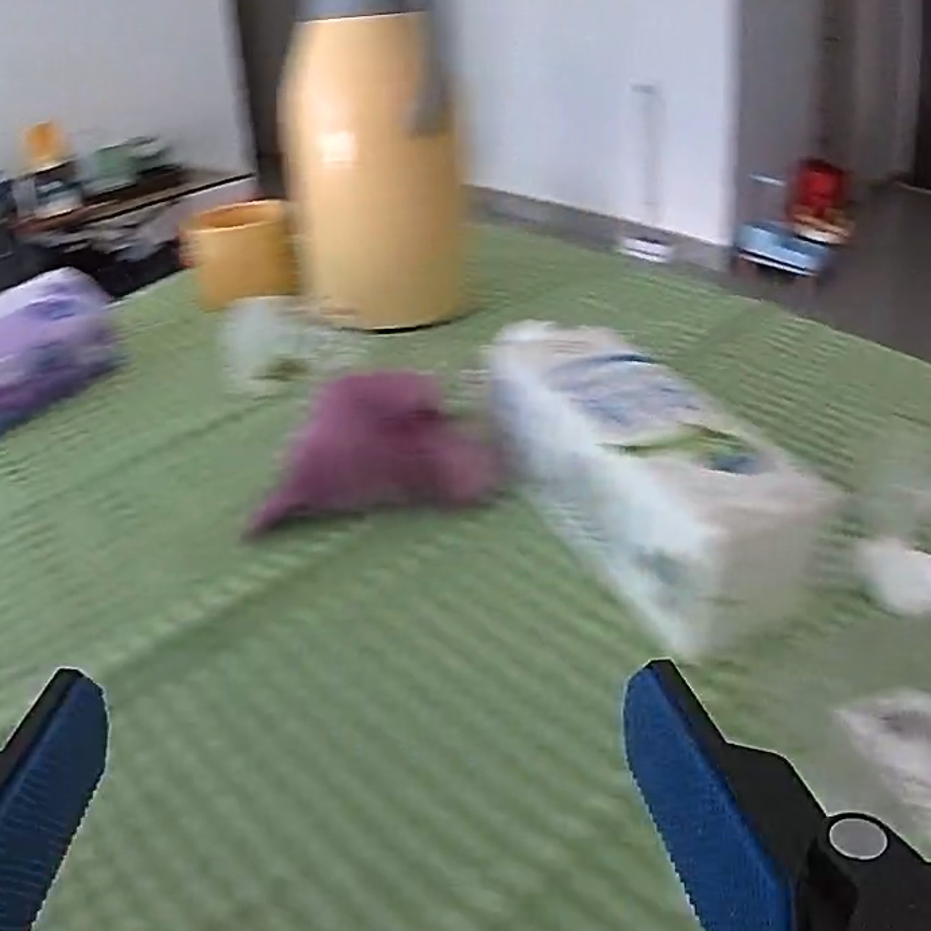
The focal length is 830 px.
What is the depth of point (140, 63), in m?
2.546
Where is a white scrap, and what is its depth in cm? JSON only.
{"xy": [912, 578], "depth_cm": 32.3}
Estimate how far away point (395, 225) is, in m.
0.611
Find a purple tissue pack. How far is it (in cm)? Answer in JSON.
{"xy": [15, 352], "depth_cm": 56.5}
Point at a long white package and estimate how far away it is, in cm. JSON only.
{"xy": [658, 480], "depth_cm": 33.4}
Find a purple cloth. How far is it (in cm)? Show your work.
Pixel: (373, 457)
Edges: (358, 372), (377, 510)
Span in the image = √((377 − 358)² + (510 − 372)²) = 139 px
Physical span ≈ 7.3 cm
Distance = focal length × physical span ÷ span in the image = 830 × 7.3 ÷ 139 = 43.6 cm
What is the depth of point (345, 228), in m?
0.621
